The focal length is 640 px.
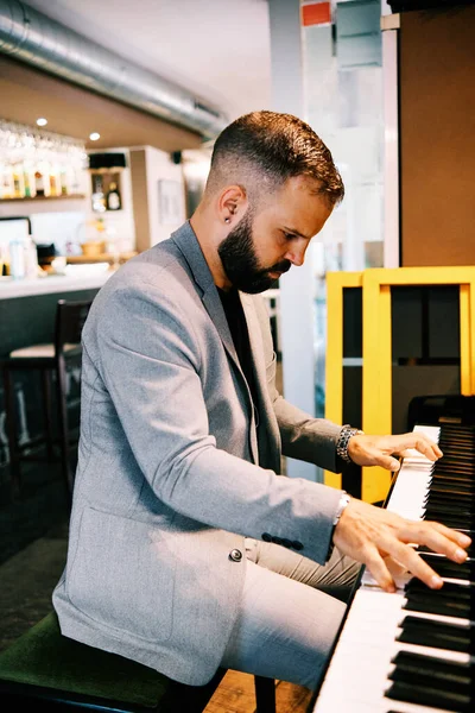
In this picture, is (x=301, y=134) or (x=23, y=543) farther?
(x=23, y=543)

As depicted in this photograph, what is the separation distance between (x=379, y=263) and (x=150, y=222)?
328 inches

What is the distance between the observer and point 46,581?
3.05 meters

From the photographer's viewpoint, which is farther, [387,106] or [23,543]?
[23,543]

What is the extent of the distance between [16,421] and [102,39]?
366 centimetres

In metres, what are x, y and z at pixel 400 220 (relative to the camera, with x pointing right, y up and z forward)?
(0.65, 0.54, 2.58)

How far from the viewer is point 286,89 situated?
2977 millimetres

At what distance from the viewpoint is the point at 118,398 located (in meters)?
1.20

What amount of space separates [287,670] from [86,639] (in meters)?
0.42

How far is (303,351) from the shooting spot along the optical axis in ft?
10.2

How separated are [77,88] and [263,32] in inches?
82.0

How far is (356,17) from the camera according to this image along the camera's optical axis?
9.21 feet

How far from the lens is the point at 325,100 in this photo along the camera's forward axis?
2941mm

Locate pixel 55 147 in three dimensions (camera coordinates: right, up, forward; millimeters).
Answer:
(-2472, 2826, 8734)

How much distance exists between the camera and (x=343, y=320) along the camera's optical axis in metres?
2.65

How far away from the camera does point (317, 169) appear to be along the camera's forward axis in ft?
4.34

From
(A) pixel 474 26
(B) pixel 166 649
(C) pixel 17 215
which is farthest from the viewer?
(C) pixel 17 215

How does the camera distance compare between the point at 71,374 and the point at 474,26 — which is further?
the point at 71,374

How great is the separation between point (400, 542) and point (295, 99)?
245 centimetres

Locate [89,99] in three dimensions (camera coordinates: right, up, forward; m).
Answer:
(-1.62, 2.82, 7.06)

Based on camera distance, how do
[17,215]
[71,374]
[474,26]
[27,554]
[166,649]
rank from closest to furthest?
[166,649] → [474,26] → [27,554] → [71,374] → [17,215]

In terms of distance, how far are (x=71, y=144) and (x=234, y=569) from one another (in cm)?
885

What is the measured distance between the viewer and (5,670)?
1.26 m
